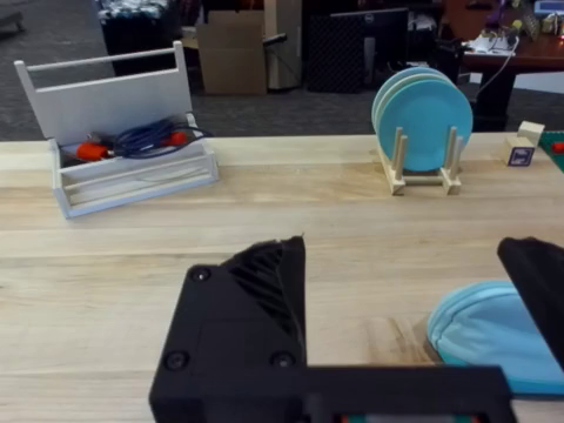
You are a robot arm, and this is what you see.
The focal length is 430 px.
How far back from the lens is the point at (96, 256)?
45.0 cm
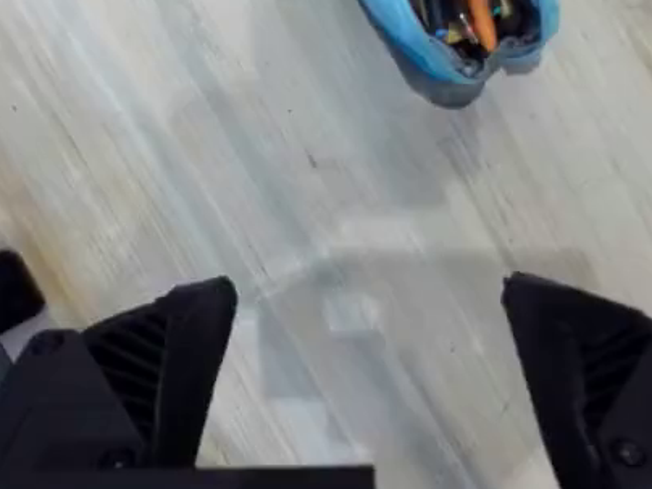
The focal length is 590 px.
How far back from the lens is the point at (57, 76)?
38.9 cm
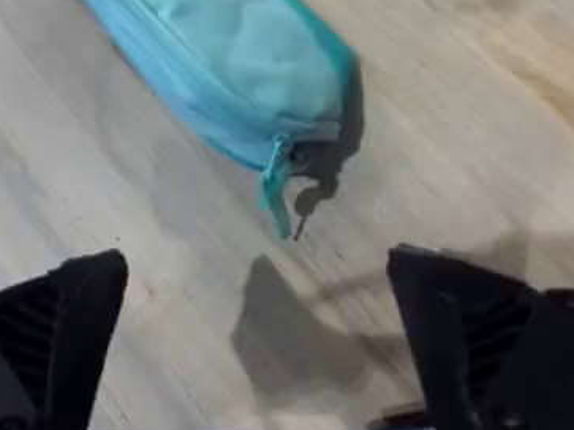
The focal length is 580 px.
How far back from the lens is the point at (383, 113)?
28.3 cm
